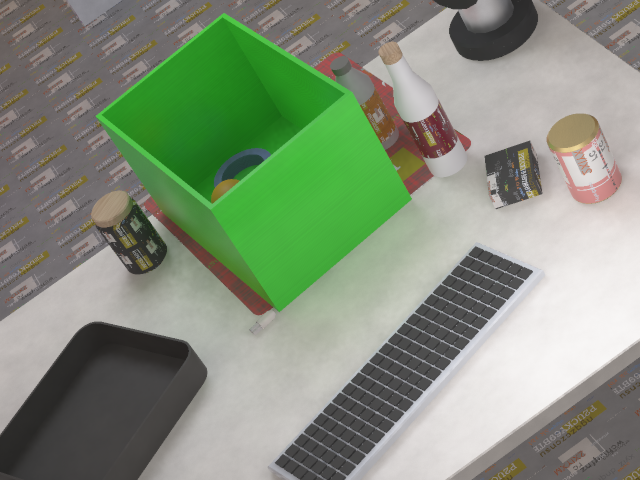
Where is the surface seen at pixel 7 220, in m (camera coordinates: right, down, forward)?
(-0.751, -0.047, 4.156)

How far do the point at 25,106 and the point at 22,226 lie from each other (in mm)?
492

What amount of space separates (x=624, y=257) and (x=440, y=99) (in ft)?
1.70

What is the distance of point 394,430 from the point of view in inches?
87.86

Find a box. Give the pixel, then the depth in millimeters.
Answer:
(513, 175), 2449 millimeters

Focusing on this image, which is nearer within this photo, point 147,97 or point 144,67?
point 147,97

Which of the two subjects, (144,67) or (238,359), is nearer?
(238,359)

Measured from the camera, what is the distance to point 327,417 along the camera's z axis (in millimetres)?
2295

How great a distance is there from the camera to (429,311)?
235.1 cm

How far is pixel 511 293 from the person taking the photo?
2.31 meters

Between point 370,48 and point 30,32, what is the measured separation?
3.881 feet

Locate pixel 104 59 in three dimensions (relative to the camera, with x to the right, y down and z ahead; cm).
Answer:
(-55.8, -46.8, 447.7)

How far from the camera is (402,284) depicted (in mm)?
2437

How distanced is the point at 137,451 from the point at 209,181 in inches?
22.28

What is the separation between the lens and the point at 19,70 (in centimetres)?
462.7

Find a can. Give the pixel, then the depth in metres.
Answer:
(584, 158), 2.322 metres

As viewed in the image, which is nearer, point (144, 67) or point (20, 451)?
point (20, 451)

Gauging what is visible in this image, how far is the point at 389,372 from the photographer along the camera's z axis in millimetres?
2308

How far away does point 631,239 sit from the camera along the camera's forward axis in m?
2.31
